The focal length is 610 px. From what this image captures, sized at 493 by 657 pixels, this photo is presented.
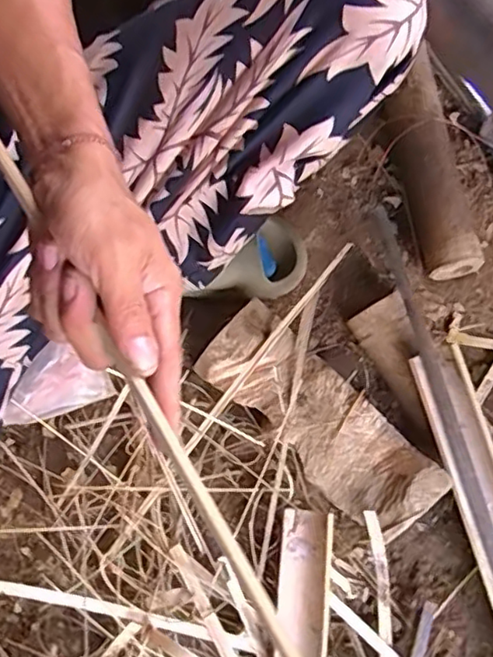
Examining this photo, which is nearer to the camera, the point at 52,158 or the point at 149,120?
the point at 52,158

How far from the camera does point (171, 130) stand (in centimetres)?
41.6

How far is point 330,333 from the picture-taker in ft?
2.420

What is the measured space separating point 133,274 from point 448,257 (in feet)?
1.651

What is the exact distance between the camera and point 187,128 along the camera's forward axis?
0.414 meters

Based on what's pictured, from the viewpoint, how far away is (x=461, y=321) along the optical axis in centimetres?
75.2

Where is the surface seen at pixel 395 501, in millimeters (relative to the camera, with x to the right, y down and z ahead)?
(156, 182, 645)

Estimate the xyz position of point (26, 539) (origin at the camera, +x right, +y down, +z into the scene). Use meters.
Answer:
(-0.248, 0.238, 0.681)

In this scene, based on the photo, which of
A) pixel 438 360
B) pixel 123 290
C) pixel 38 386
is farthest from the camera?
pixel 438 360

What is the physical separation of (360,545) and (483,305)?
32.3 cm

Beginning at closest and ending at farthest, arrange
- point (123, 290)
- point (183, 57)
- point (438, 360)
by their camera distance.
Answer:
1. point (123, 290)
2. point (183, 57)
3. point (438, 360)

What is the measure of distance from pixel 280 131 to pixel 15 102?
16.5 cm

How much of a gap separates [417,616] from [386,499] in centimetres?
14.4

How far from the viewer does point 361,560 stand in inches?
27.17

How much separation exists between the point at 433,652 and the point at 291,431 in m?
0.293

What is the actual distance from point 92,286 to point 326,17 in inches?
8.50

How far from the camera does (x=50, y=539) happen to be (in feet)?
2.177

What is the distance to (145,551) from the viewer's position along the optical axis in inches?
26.31

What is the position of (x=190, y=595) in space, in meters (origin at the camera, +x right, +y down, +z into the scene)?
(-0.061, 0.290, 0.659)

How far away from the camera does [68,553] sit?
0.655 metres

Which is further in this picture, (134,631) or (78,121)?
(134,631)

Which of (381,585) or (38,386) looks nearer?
(38,386)

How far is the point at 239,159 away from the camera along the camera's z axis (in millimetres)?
419
